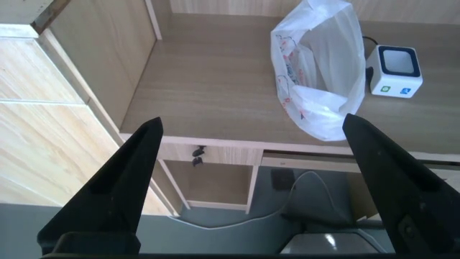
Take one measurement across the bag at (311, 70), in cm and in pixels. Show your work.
Actual size ≈ 18.4 cm
Opposite edges: (274, 70), (364, 70)
Apparent size = 364 - 274 = 90 px
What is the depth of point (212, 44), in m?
0.697
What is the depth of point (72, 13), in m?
0.365
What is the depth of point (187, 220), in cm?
112.3
